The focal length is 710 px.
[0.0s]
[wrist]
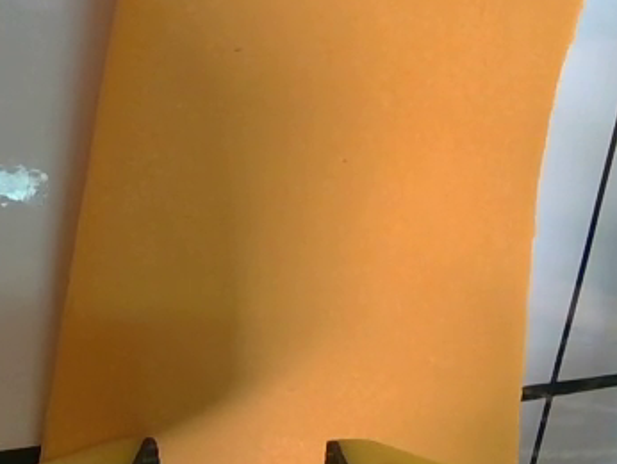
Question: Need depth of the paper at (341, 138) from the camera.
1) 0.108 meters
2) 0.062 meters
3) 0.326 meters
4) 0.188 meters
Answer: 1) 0.108 meters

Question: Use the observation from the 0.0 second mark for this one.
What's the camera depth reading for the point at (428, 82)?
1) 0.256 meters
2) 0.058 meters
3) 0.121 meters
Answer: 3) 0.121 meters

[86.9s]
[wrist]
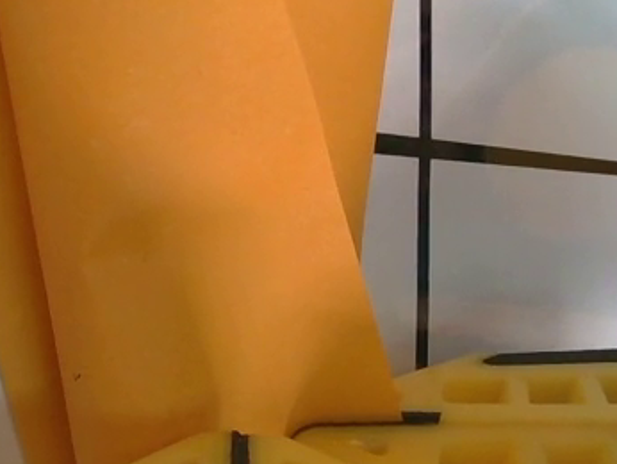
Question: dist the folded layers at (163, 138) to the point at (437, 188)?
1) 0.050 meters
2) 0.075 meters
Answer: 2) 0.075 meters

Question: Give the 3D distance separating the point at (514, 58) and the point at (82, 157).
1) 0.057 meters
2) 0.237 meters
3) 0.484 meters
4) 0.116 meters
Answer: 4) 0.116 meters

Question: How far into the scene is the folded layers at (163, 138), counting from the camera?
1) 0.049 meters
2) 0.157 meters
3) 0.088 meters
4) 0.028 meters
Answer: 3) 0.088 meters

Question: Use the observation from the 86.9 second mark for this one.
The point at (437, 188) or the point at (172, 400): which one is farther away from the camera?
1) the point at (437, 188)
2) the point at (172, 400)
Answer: 1) the point at (437, 188)

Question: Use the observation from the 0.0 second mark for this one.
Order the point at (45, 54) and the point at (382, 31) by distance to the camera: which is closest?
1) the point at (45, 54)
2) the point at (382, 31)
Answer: 1) the point at (45, 54)

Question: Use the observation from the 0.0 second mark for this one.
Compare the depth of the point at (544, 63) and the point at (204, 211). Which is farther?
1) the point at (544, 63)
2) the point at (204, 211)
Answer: 1) the point at (544, 63)

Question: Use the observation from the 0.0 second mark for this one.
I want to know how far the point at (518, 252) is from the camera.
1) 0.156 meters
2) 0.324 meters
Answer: 1) 0.156 meters

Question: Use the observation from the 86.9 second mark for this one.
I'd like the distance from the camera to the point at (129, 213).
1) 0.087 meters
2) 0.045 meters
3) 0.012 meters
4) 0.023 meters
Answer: 1) 0.087 meters

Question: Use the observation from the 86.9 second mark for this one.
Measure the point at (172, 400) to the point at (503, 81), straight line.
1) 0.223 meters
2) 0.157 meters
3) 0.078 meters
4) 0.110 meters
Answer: 4) 0.110 meters

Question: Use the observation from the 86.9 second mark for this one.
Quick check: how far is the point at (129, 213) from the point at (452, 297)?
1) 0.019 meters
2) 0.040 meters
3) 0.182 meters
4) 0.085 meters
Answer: 4) 0.085 meters

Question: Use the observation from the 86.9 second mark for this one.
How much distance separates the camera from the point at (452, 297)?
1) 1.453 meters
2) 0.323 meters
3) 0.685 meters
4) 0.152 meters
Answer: 4) 0.152 meters

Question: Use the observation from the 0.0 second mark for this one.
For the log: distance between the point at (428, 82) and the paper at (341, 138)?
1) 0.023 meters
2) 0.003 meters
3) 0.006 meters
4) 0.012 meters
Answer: 1) 0.023 meters

